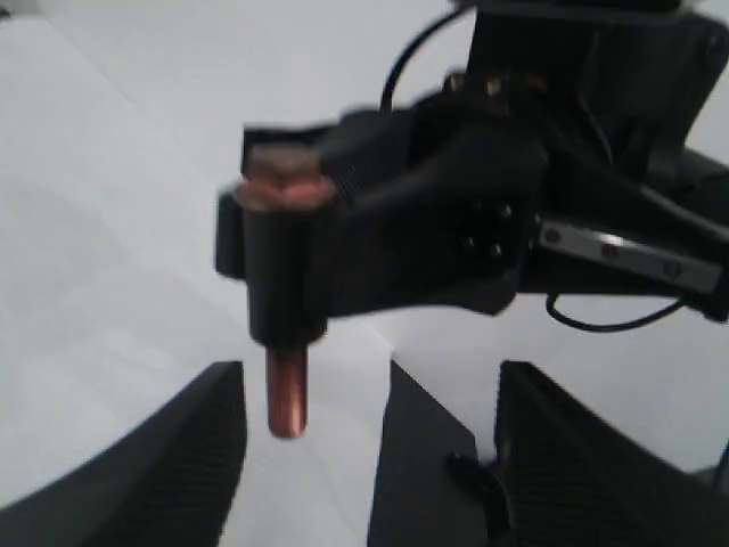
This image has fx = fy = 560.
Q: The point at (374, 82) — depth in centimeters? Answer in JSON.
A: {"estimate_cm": 60.0}
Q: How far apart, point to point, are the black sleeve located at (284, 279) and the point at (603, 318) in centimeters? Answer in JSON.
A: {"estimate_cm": 58.0}
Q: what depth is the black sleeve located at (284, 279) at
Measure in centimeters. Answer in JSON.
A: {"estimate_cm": 11.5}
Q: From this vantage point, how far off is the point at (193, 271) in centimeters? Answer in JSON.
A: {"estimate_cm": 49.6}
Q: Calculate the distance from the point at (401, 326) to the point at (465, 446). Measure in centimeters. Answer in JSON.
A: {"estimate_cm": 15.4}
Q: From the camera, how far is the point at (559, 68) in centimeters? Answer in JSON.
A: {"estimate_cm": 17.8}
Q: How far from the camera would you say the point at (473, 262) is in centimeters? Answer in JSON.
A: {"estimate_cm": 13.6}
